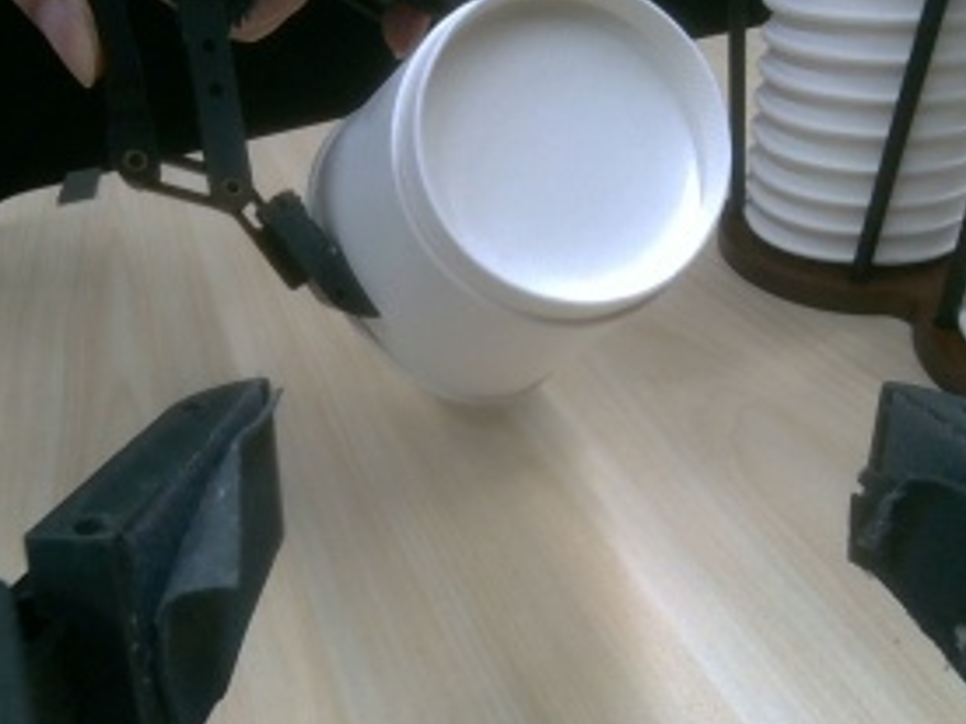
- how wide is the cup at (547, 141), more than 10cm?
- Nope
